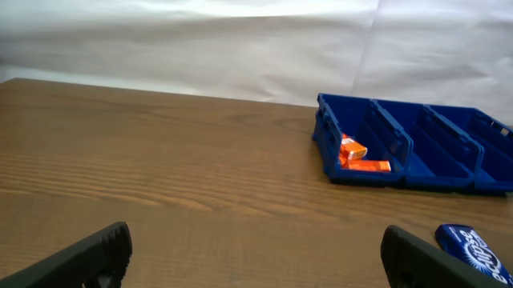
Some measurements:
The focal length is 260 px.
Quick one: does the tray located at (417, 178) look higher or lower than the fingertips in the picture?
In the picture, the tray located at (417, 178) appears higher than the fingertips.
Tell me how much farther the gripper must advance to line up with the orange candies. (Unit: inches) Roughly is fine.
11 inches or so.
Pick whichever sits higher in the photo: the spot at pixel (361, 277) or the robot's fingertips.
In the photo, the robot's fingertips appear higher than the spot at pixel (361, 277).
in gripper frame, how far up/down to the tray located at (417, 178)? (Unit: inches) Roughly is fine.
It's 5 inches down in the gripper's frame.
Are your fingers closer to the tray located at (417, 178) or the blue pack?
It's the blue pack that's closer.
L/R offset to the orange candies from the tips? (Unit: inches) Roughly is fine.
For the orange candies: 6 inches to the right.
